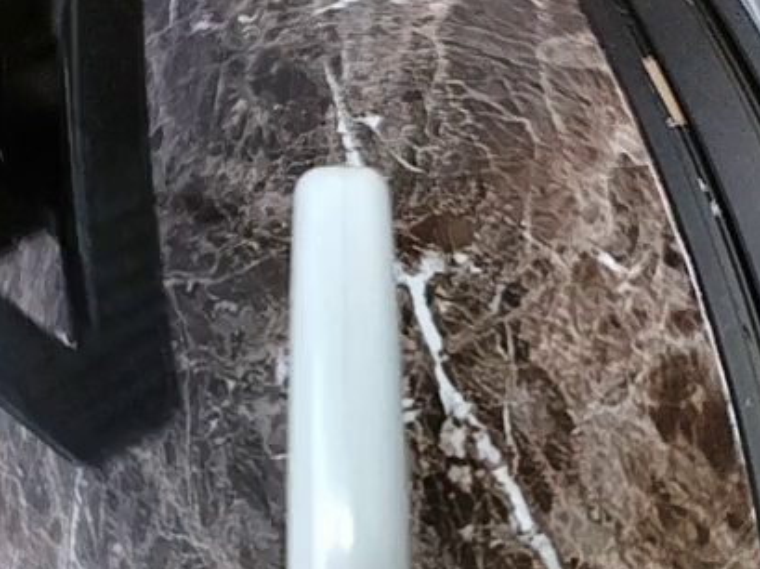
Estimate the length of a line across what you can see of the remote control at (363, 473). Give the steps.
Real span ≈ 1.7 cm
Edge pixels: (287, 473), (409, 473)
Apparent span = 409 − 287 = 122 px
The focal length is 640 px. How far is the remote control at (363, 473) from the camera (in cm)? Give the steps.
Depth = focal length × real span / apparent span = 640 × 1.7 / 122 = 8.9 cm
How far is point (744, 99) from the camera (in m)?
0.178
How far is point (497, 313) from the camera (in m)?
0.223
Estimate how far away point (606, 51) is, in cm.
21.0
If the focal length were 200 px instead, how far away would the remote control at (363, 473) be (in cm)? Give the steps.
Depth = focal length × real span / apparent span = 200 × 1.7 / 122 = 2.8 cm
